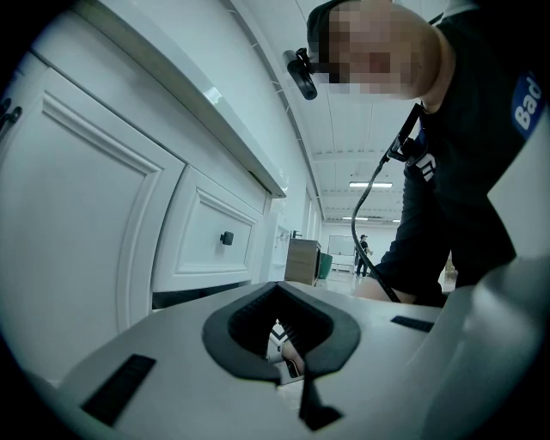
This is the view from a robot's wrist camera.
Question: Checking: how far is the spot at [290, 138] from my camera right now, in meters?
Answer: Around 2.094 meters

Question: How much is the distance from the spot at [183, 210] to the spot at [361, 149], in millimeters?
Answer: Around 3747 millimeters

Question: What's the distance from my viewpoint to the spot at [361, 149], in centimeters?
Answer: Around 263.5 centimeters

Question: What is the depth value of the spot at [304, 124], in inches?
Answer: Around 92.5 inches

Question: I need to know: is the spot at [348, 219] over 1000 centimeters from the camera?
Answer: No

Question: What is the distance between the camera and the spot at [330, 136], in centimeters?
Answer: Around 250.7 centimeters

